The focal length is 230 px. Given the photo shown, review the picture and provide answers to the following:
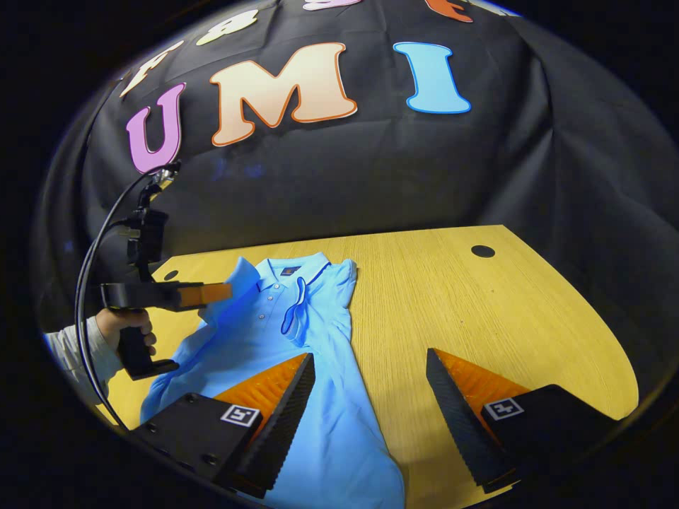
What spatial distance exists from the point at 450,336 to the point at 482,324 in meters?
0.06

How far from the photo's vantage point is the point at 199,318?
0.37 m

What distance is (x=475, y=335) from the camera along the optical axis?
10.02 inches

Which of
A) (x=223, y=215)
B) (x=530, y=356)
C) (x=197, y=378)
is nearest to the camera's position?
(x=530, y=356)

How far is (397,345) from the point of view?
0.896ft

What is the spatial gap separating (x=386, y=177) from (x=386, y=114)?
177mm

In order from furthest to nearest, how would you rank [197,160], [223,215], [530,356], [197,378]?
[223,215], [197,160], [197,378], [530,356]

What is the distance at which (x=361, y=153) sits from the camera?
0.47 metres

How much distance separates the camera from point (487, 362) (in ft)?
0.69

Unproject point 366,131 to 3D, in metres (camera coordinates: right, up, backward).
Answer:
(0.050, 0.317, -0.439)

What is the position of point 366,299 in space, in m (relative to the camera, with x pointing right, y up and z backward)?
(0.044, -0.085, -0.367)

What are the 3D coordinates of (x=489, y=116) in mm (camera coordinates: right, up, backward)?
(381, 431, -391)

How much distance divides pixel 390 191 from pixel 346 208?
0.12 metres

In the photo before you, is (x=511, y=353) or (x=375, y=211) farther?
(x=375, y=211)

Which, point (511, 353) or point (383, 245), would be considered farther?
point (383, 245)

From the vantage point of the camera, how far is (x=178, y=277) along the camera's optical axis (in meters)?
0.54

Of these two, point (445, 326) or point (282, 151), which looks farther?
point (282, 151)

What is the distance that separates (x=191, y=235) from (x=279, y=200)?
0.32 metres

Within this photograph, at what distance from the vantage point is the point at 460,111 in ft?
1.28

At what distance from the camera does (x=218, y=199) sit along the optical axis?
52.8 centimetres

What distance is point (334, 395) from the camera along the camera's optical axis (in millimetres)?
217

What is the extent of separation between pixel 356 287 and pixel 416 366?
0.652ft

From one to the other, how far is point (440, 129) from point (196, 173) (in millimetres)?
628
